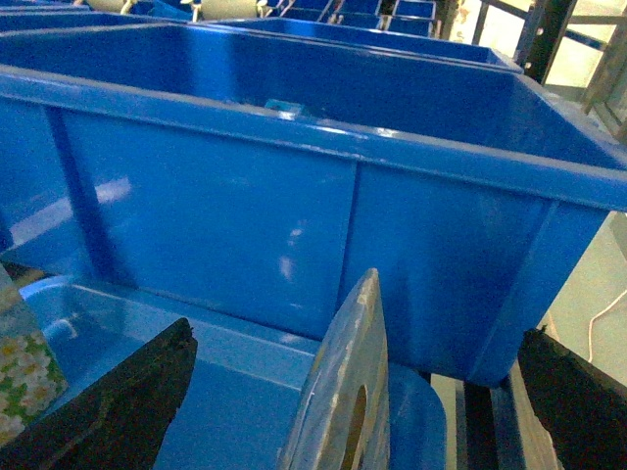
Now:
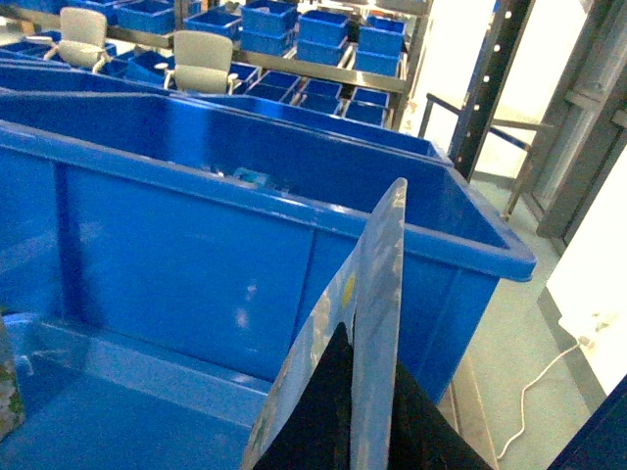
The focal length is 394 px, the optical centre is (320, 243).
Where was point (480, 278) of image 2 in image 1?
[582, 212]
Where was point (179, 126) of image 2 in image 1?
[202, 58]
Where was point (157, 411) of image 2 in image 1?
[201, 373]
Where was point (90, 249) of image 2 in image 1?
[110, 205]
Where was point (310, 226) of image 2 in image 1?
[351, 159]
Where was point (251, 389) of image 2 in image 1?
[297, 350]
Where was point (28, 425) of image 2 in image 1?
[74, 389]
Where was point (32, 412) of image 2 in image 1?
[78, 375]
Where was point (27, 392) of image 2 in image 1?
[71, 354]
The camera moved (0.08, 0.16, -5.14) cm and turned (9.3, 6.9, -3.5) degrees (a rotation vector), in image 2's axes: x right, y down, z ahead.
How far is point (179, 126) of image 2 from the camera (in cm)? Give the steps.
Same point in image 1: (202, 58)
Lens distortion: small
With the camera's turn undone = (202, 58) rotated by (-9.3, -6.9, 3.5) degrees = (167, 117)
Parallax in x = 167 - 179 = -12 px
Pixels from centre = 167 - 320 = -153 px
Depth = (focal length * move right - pixels from centre * move ahead) / parallax = (394 * 0.08 - (-153) * (-5.14)) / (-12) = (31.52 - 786.42) / (-12) = -754.9 / (-12) = 62.9 cm
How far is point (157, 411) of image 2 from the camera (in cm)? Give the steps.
Same point in image 1: (201, 373)
Lens distortion: small
With the camera's turn undone = (201, 373) rotated by (-9.3, -6.9, 3.5) degrees = (125, 447)
Parallax in y = 447 - 411 = 36 px
Pixels from centre = 447 - 243 = 204 px
Depth = (focal length * move down - pixels from centre * move ahead) / parallax = (394 * 0.16 - 204 * (-5.14)) / 36 = (63.04 - (-1048.56)) / 36 = 1111.6 / 36 = 30.9 cm
